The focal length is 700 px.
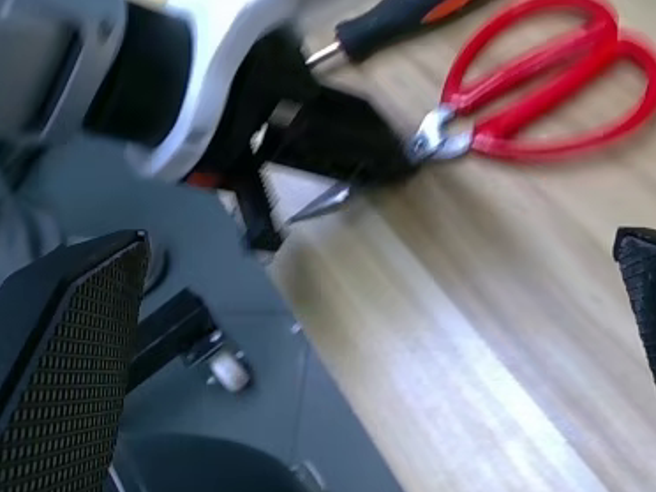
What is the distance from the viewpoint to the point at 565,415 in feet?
0.792

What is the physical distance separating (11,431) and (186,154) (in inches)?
6.50

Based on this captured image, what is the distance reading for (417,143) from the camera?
303 mm

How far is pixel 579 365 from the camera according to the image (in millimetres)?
247

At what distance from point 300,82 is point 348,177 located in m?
0.059

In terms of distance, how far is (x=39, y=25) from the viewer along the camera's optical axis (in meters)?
0.178

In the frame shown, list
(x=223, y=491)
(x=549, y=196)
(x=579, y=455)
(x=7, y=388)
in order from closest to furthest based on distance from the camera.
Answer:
(x=7, y=388)
(x=579, y=455)
(x=549, y=196)
(x=223, y=491)

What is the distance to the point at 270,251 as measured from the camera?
0.269m

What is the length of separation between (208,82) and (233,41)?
15 mm

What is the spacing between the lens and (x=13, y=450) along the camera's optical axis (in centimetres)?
6.2

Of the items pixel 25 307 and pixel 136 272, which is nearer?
pixel 25 307

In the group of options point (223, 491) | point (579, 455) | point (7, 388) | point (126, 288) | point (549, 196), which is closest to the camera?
point (7, 388)

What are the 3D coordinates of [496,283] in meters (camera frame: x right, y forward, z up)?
(0.064, 0.269, -0.014)

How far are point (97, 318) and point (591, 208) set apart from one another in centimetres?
22.9

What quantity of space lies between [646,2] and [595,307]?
148mm

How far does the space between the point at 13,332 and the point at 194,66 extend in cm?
15.2

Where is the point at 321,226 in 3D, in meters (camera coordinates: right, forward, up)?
(-0.003, 0.305, 0.009)

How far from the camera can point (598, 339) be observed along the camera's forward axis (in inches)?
9.79

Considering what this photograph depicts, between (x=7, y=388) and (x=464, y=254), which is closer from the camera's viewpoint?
(x=7, y=388)

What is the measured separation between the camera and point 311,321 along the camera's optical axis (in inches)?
11.30

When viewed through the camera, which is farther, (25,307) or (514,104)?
(514,104)

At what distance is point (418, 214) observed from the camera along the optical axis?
29.3 centimetres

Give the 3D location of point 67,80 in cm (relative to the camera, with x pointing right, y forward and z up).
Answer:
(-7.5, 19.4, 4.8)
